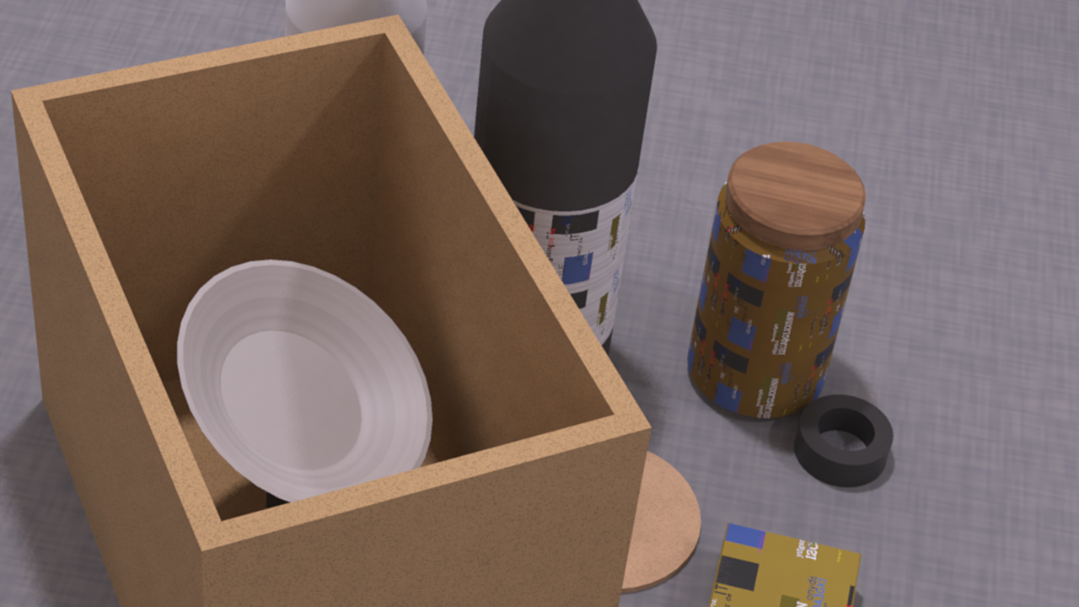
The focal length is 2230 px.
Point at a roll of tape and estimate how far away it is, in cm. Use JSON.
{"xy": [836, 459], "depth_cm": 122.3}
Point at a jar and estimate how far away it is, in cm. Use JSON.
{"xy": [776, 278], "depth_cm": 118.3}
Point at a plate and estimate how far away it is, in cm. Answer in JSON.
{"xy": [302, 380], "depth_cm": 112.3}
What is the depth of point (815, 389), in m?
1.26
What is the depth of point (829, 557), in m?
1.16
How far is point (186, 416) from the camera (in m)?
1.23
